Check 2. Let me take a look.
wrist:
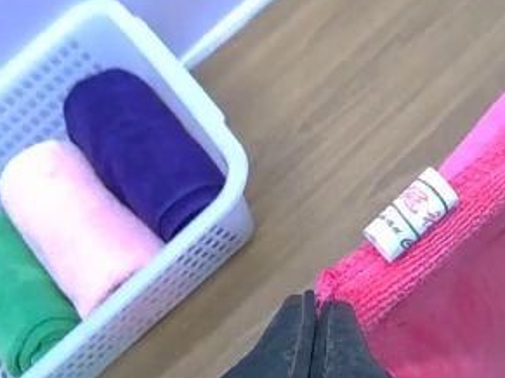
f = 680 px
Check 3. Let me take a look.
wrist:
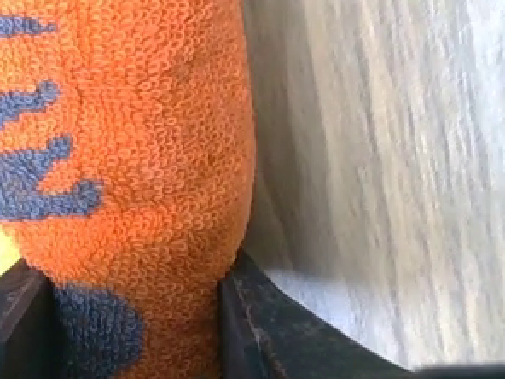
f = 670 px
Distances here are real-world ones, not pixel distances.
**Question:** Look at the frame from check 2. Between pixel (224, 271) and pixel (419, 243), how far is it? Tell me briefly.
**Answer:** Roughly 40.0cm.

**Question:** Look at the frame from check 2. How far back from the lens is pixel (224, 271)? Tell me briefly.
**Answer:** 55.2cm.

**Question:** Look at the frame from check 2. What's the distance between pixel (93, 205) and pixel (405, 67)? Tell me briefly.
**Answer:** Just about 27.3cm.

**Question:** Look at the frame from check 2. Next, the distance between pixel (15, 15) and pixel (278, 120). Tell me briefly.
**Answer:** Straight line: 22.5cm.

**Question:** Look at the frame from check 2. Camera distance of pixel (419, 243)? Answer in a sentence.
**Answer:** The camera is 16.0cm from pixel (419, 243).

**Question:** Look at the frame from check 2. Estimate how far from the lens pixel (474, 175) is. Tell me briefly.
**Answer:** Roughly 16.6cm from the viewpoint.

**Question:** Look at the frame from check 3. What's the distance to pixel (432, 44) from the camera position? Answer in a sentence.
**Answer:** The depth is 13.2cm.

